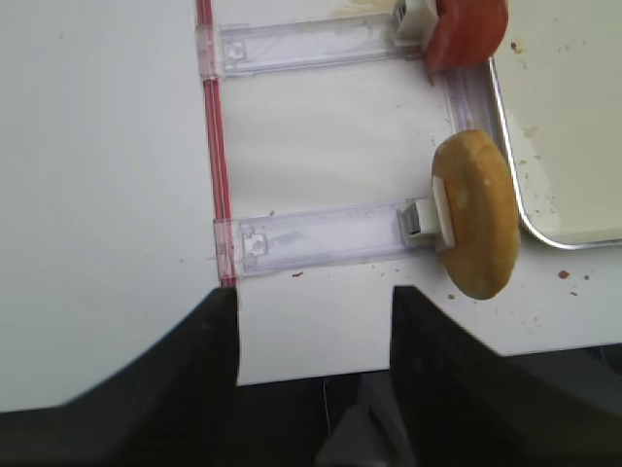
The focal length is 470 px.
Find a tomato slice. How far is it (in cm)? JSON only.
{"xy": [471, 26], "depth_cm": 28.5}
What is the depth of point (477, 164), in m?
0.228
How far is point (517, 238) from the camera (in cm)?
22.3
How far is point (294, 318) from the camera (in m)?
0.304
